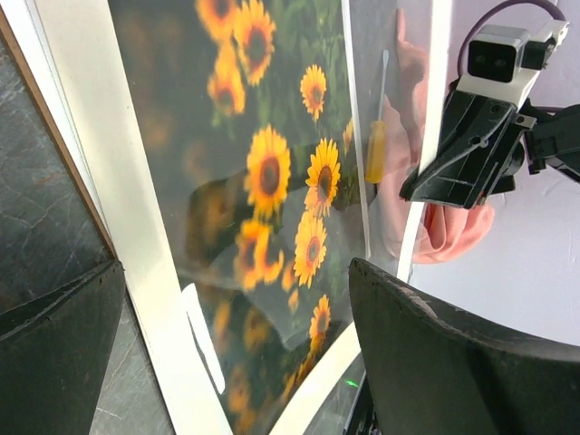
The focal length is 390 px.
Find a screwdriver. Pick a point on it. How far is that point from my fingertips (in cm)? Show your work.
Where the fingertips would meet: at (232, 267), depth ≈ 14.9 cm
Screwdriver: at (374, 167), depth ≈ 43.5 cm
Ahead = object depth − fingertip depth = 43.5 − 14.9 = 28.6 cm
Right of the fingertips ≈ 15.4 cm
Down from the fingertips ≈ -7.6 cm
Distance = √(ahead² + right² + down²) = √(28.6² + 15.4² + (-7.6)²) = 33.4 cm
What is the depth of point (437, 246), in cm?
46.1
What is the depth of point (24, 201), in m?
0.119
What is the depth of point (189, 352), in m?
0.191
